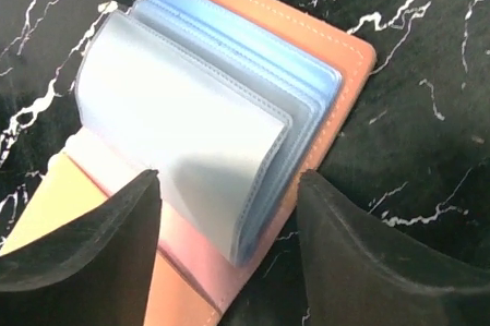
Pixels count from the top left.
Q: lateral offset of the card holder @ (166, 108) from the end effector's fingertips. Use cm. 2.0 centimetres to the left
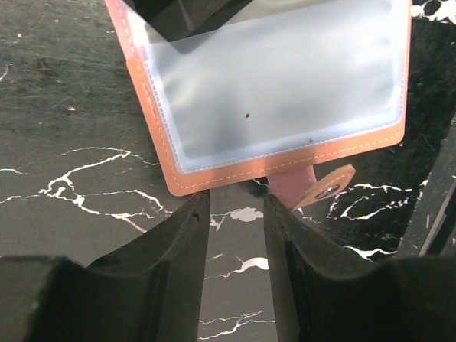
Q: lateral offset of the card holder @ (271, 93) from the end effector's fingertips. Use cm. 1.4 centimetres to the right
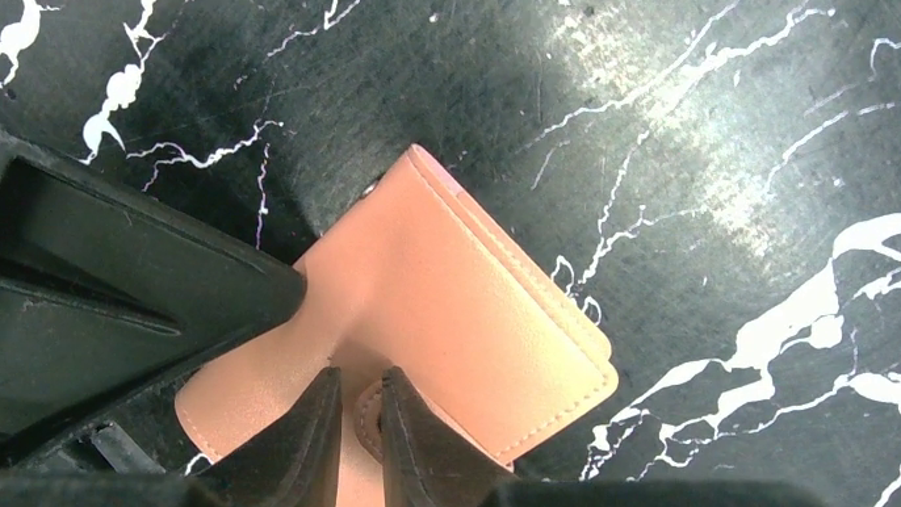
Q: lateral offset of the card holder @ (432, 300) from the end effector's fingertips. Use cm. 1.8 centimetres to the right
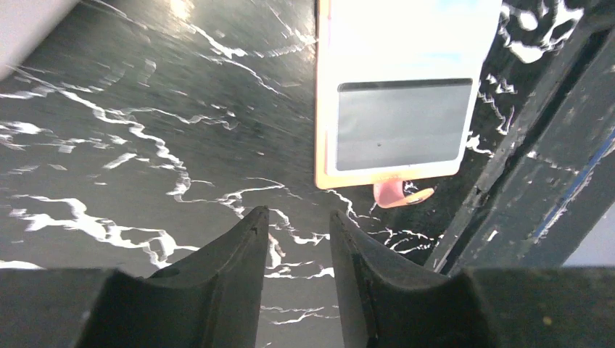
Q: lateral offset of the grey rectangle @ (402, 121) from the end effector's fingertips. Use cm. 5.7 centimetres to the right
